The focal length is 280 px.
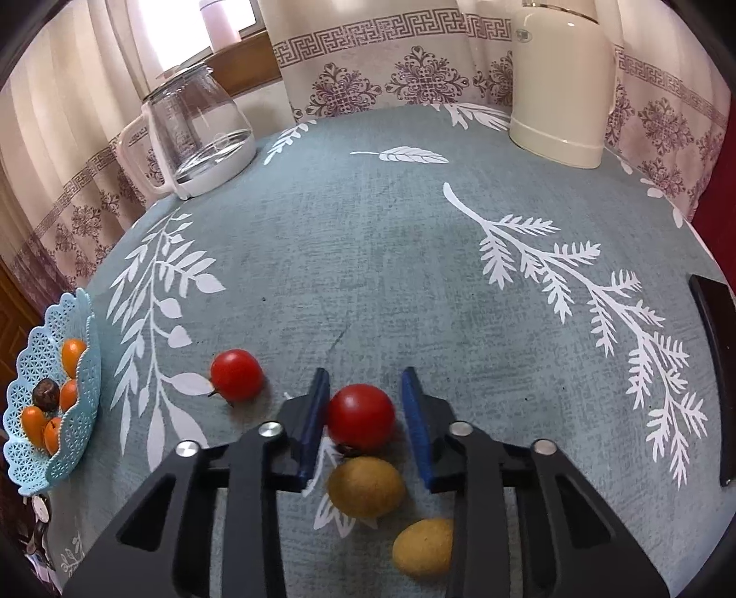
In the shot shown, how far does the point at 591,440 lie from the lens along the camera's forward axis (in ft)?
0.282

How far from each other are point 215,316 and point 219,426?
0.079m

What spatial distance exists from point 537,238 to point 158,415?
276 millimetres

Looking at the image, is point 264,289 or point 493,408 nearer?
point 493,408

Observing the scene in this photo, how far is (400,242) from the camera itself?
18.2cm

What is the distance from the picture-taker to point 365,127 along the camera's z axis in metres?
0.335

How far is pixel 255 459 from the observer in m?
0.062

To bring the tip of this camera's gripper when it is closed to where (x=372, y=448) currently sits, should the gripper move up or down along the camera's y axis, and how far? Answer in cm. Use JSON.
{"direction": "down", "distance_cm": 2.2}

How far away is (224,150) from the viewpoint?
1.090 feet

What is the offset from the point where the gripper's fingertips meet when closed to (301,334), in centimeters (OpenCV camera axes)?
(-3.7, -1.9, 2.6)

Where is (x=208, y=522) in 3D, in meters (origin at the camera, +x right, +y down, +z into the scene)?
(-0.042, 0.059, 0.050)

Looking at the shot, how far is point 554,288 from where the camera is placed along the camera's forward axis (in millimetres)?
137

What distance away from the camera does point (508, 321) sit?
0.438ft

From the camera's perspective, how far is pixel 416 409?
9.0 centimetres

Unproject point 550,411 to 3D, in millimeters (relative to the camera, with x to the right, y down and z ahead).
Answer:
(83, 49, 101)

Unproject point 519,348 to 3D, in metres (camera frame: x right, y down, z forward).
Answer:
(0.075, 0.022, 0.123)

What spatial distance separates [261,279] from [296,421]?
129 mm

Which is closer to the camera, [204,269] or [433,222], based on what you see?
[433,222]

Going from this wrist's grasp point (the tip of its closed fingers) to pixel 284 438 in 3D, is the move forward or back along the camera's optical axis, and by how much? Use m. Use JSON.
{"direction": "back", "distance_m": 0.055}

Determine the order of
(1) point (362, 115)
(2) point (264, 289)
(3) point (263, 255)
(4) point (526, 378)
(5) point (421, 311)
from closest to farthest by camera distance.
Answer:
(4) point (526, 378) < (5) point (421, 311) < (2) point (264, 289) < (3) point (263, 255) < (1) point (362, 115)

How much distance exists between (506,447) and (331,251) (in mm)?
158

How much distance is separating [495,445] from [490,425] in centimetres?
4.4

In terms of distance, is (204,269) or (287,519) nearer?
(287,519)

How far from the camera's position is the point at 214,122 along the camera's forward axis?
305 millimetres

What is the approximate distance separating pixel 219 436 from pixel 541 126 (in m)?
0.383

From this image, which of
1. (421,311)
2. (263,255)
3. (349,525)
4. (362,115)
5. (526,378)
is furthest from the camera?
(362,115)

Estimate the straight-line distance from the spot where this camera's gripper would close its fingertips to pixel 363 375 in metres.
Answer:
0.005
